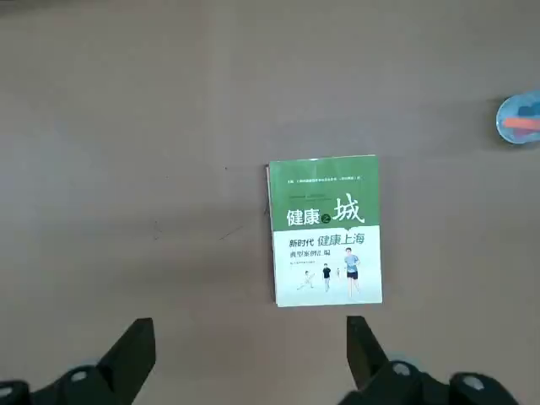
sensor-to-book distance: 20.7 inches
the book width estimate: 6.8 inches
